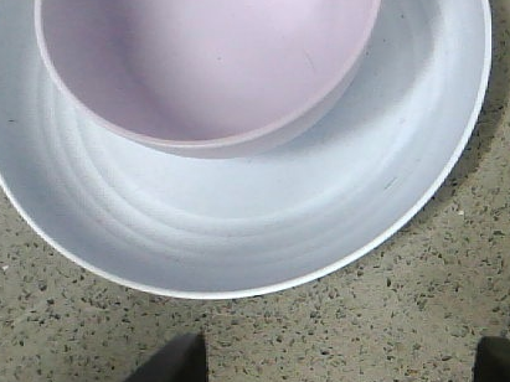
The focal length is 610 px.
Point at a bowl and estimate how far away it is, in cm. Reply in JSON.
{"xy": [204, 53], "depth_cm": 28.6}
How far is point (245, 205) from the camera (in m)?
0.268
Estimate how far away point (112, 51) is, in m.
0.259
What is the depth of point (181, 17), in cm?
28.8
